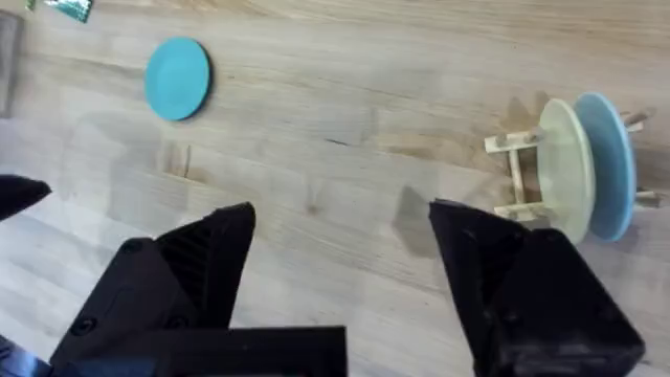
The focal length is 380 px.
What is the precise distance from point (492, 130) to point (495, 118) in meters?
0.012

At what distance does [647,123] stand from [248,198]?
0.422 m

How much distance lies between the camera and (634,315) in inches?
13.25

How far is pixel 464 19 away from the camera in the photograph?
39.5cm

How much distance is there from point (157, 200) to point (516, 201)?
0.465 metres

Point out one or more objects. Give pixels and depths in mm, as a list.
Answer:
- pale yellow plate (558,167): 309 mm
- teal plate (177,78): 531 mm
- sky-blue plate (609,162): 261 mm

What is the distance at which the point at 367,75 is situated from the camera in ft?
1.418

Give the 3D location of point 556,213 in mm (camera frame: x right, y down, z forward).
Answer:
(185, 26, 327)

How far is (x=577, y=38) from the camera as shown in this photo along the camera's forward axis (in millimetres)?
356

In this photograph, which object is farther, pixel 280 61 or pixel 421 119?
pixel 280 61

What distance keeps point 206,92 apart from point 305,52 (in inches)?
5.92

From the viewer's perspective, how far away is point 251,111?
0.489m

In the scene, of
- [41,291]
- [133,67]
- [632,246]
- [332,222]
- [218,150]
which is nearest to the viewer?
[632,246]

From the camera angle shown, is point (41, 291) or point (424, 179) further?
point (41, 291)

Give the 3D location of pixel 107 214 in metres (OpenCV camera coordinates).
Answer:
(-0.354, 0.048, 0.582)

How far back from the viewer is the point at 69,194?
0.616 meters

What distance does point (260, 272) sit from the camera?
0.480 metres

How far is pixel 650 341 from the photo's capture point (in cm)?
33.2
